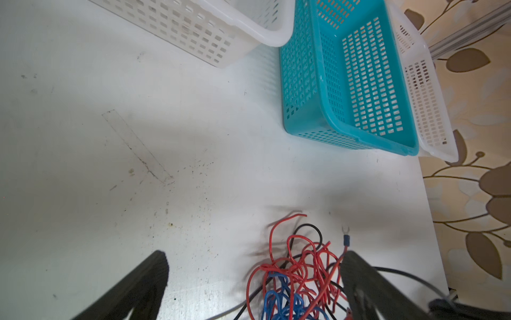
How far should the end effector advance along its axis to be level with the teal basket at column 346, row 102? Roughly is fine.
Looks like 357 mm.
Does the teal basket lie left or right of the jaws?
My answer: right.
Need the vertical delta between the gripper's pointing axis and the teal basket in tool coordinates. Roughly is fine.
Should be 12 mm up.
